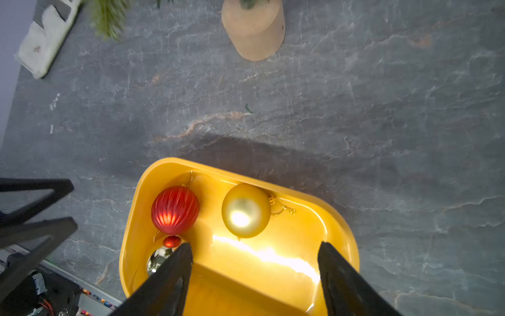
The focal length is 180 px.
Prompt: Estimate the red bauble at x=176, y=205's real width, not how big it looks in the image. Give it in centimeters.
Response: Approx. 5.4 cm.

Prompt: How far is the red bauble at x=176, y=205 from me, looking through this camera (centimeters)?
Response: Approx. 21.5 cm.

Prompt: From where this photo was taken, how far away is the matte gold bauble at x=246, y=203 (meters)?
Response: Approx. 0.191 m.

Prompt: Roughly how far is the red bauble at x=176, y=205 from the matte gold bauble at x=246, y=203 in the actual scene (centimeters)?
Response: Approx. 9.0 cm.

